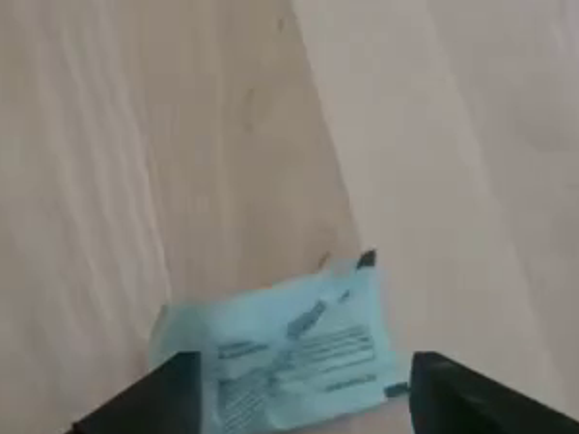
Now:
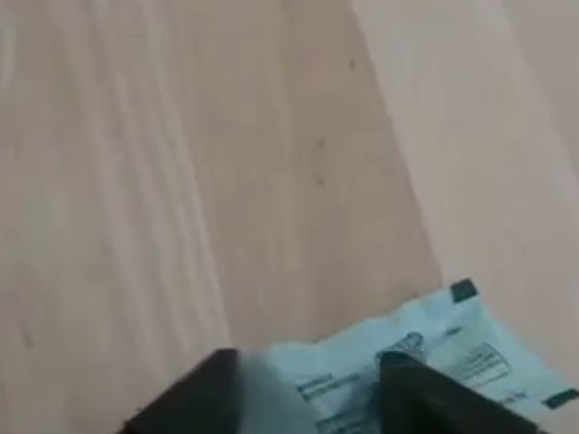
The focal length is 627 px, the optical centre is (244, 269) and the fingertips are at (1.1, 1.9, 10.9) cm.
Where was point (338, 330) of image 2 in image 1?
[265, 282]
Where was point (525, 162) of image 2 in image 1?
[432, 133]
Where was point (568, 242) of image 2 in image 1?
[465, 199]
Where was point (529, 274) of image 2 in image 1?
[432, 229]
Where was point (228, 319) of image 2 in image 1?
[165, 253]
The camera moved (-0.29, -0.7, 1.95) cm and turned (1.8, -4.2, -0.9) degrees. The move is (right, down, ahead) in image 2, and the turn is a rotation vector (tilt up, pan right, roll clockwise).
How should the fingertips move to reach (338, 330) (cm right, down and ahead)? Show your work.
Match in image 1: (265, 282)
Lens distortion: small
Without the rotation = (265, 282) rotated by (-1.8, 4.2, 0.9) degrees = (311, 303)
Disparity in x = 311 - 338 = -27 px
Pixels from centre = 311 - 244 = 67 px
Depth = (focal length · move right - pixels from centre · move ahead) / disparity = (627 · (-0.29) - 67 · 1.95) / (-27) = (-181.83 - 130.65) / (-27) = -312.48 / (-27) = 11.6 cm
Right of the camera = (x - centre x) · depth / focal length = (338 - 244) · 11.6 / 627 = 1.7 cm
Down from the camera = (y - centre y) · depth / focal length = (330 - 269) · 11.6 / 627 = 1.1 cm
From the fingertips = (right, down, depth) - fingertips = (1.7, 1.1, 11.6) - (1.1, 1.9, 10.9) = (0.6, -0.8, 0.7) cm
Between the fingers? maybe
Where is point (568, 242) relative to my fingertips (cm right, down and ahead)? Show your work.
Match in image 1: (465, 199)
Lens distortion: small
Without the rotation = (465, 199) rotated by (-1.8, 4.2, 0.9) degrees = (518, 221)
Disparity in x = 518 - 568 = -50 px
Pixels from centre = 518 - 244 = 274 px
Depth = (focal length · move right - pixels from centre · move ahead) / disparity = (627 · (-0.29) - 274 · 1.95) / (-50) = (-181.83 - 534.3) / (-50) = -716.13 / (-50) = 14.3 cm
Right of the camera = (x - centre x) · depth / focal length = (568 - 244) · 14.3 / 627 = 7.4 cm
Down from the camera = (y - centre y) · depth / focal length = (242 - 269) · 14.3 / 627 = -0.6 cm
From the fingertips = (right, down, depth) - fingertips = (7.4, -0.6, 14.3) - (1.1, 1.9, 10.9) = (6.3, -2.5, 3.4) cm
Between the fingers? no
